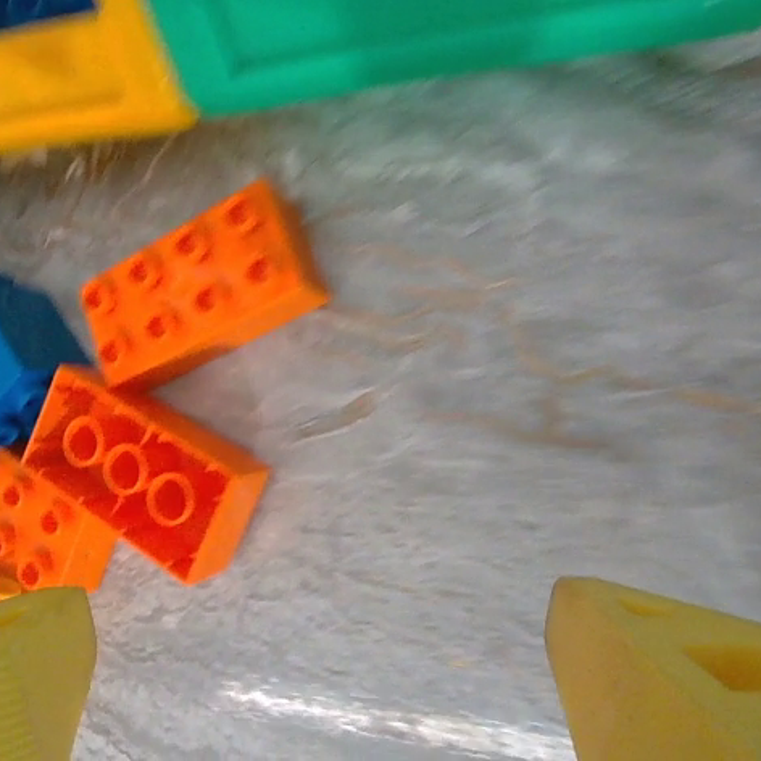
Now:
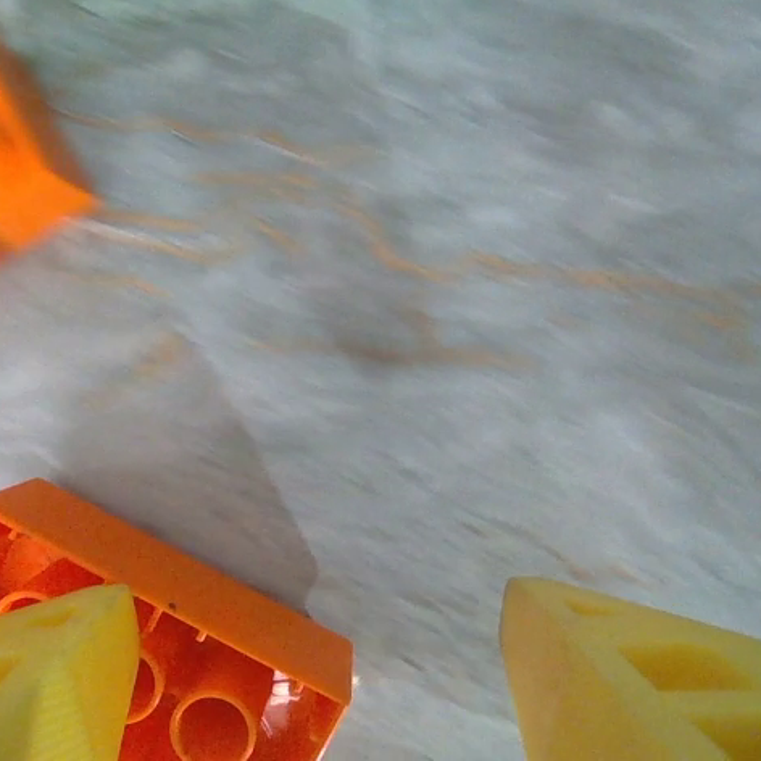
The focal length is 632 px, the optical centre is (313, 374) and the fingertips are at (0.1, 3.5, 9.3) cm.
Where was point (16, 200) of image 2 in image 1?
[282, 299]
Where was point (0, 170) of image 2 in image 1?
[276, 280]
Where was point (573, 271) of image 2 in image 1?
[680, 390]
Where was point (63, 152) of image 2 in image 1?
[313, 268]
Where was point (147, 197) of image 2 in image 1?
[363, 300]
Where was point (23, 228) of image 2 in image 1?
[283, 315]
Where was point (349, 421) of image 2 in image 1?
[486, 478]
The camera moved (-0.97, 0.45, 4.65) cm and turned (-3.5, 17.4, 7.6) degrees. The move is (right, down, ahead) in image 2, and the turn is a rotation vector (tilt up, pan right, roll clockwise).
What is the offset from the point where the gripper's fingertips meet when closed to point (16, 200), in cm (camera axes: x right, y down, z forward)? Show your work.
Match in image 1: (282, 299)
Lens distortion: small
With the camera's turn undone = (282, 299) rotated by (3.5, -17.4, -7.6) degrees = (66, 272)
Parallax in y = 272 - 200 = 72 px
Pixels from centre = 272 - 374 = -102 px
Depth = (focal length * move down - pixels from centre * move ahead) / parallax = (632 * 0.45 - (-102) * 4.65) / 72 = (284.4 - (-474.3)) / 72 = 758.7 / 72 = 10.5 cm
Right of the camera = (x - centre x) * depth / focal length = (16 - 313) * 10.5 / 632 = -4.9 cm
Down from the camera = (y - centre y) * depth / focal length = (200 - 374) * 10.5 / 632 = -2.9 cm
From the fingertips = (right, down, depth) - fingertips = (-4.9, -2.9, 10.5) - (0.1, 3.5, 9.3) = (-5.0, -6.4, 1.2) cm
Would closing now pinch that exact spot? no
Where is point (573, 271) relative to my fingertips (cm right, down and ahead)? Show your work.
Match in image 1: (680, 390)
Lens distortion: small
With the camera's turn undone = (680, 390) rotated by (3.5, -17.4, -7.6) degrees = (454, 320)
Parallax in x = 454 - 573 = -119 px
Pixels from centre = 454 - 313 = 141 px
Depth = (focal length * move right - pixels from centre * move ahead) / parallax = (632 * (-0.97) - 141 * 4.65) / (-119) = (-613.04 - 655.65) / (-119) = -1268.69 / (-119) = 10.7 cm
Right of the camera = (x - centre x) * depth / focal length = (573 - 313) * 10.7 / 632 = 4.4 cm
Down from the camera = (y - centre y) * depth / focal length = (271 - 374) * 10.7 / 632 = -1.7 cm
From the fingertips = (right, down, depth) - fingertips = (4.4, -1.7, 10.7) - (0.1, 3.5, 9.3) = (4.3, -5.2, 1.4) cm
Would closing now pinch that exact spot? no
